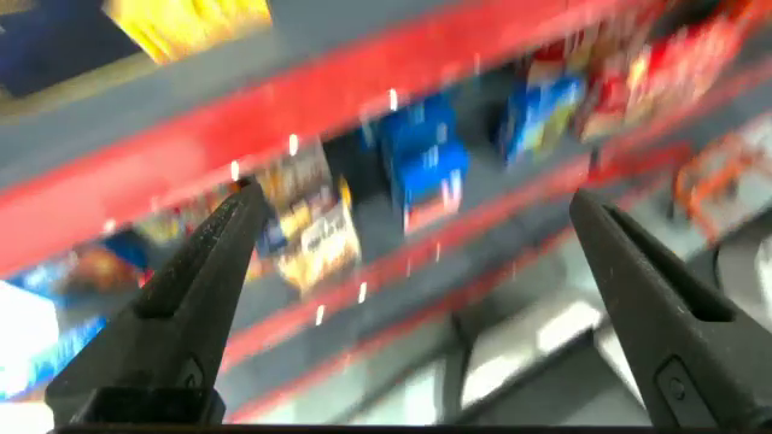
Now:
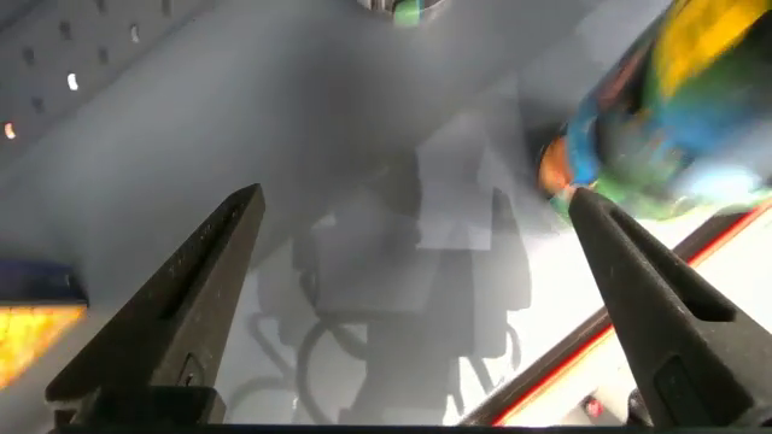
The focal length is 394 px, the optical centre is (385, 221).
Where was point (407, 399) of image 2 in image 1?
out of view
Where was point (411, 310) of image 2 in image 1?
out of view
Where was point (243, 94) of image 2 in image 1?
out of view
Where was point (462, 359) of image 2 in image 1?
out of view
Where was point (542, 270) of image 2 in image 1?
out of view
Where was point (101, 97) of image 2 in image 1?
out of view
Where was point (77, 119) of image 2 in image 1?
out of view
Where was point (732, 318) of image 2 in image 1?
on the gripper
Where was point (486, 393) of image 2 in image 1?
out of view
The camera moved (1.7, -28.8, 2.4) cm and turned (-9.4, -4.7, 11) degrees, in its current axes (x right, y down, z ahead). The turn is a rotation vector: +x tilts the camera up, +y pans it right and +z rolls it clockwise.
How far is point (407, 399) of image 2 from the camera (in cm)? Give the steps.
In image 1: out of view, so can't triangulate
Estimated depth ≈ 18.3 cm
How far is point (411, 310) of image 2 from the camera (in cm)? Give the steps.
In image 1: out of view, so can't triangulate
Estimated depth ≈ 19.1 cm
